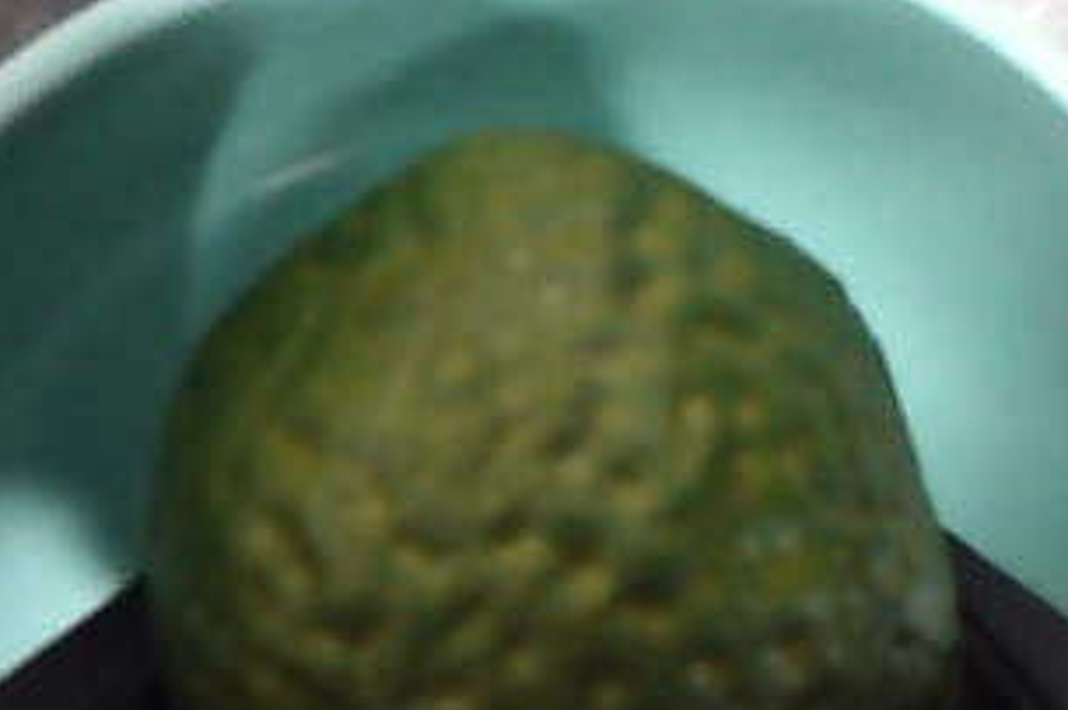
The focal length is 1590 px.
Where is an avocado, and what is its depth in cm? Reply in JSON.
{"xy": [558, 613], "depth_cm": 7.6}
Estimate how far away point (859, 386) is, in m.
0.09
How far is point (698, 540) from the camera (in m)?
0.08
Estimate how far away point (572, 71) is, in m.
0.13
